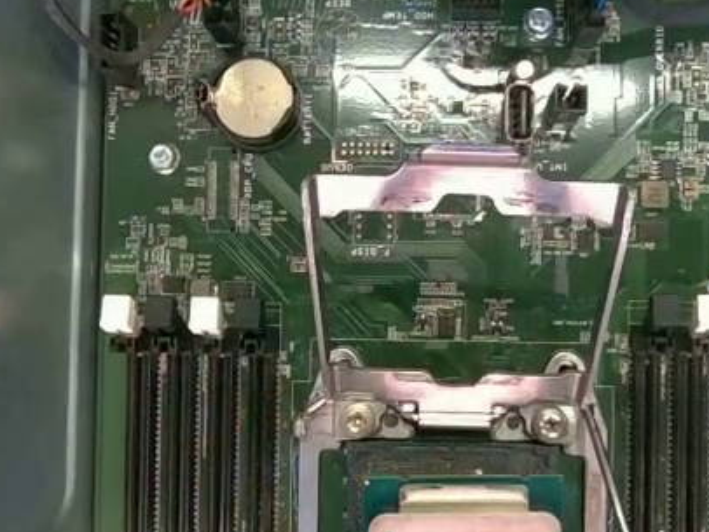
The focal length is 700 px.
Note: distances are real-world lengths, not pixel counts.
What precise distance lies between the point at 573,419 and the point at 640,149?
6.9 cm

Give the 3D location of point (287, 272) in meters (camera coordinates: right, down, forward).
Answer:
(-0.017, 0.002, 0.177)

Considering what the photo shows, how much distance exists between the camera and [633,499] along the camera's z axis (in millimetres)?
160

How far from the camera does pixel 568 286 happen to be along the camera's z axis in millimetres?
168

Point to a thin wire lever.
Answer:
(622, 518)

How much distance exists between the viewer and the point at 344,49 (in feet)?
0.59

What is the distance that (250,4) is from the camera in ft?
0.60

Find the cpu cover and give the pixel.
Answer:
(472, 199)

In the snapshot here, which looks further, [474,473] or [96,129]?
[96,129]

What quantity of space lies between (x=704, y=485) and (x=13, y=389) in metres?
0.16

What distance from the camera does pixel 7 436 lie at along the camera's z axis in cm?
15.0

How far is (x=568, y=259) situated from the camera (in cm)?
16.9

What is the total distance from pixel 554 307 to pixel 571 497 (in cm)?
4.7

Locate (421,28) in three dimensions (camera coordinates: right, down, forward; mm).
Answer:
(17, -60, 178)

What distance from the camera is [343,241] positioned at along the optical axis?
176mm

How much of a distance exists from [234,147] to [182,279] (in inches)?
1.42

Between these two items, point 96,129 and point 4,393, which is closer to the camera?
point 4,393

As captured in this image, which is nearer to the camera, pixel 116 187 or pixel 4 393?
pixel 4 393

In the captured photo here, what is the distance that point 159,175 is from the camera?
0.18 m
